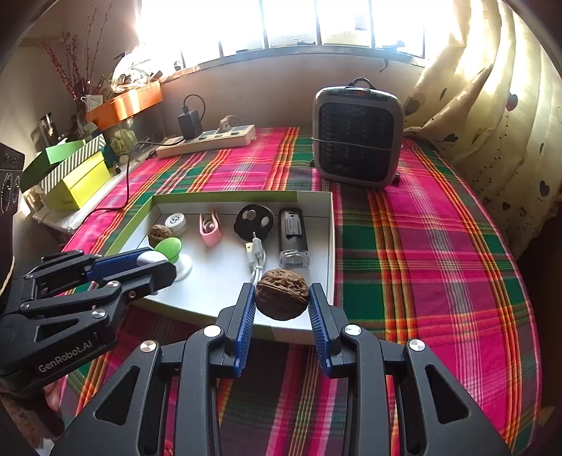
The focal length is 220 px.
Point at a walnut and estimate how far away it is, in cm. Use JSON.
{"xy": [281, 292], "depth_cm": 10.7}
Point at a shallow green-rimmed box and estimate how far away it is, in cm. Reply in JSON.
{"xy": [196, 300], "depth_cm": 18.3}
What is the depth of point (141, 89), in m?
0.419
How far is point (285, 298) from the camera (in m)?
0.107
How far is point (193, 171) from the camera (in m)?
0.372
